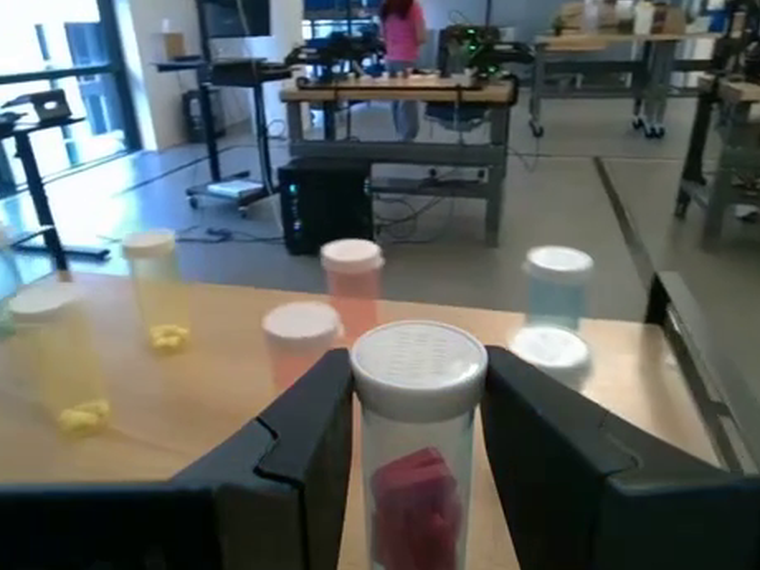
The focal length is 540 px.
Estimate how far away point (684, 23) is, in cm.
496.4
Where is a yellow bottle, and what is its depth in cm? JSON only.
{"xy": [149, 247], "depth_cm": 25.9}
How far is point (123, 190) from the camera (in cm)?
422.8
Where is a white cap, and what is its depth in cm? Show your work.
Pixel: (420, 361)
Edge pixels: (354, 371), (484, 371)
Size in the image = 484 - 354 = 130 px
Actual size ≈ 2.4 cm
Depth = focal length · actual size / size in the image = 540 · 2.4 / 130 = 10.0 cm
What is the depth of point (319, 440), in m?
0.069
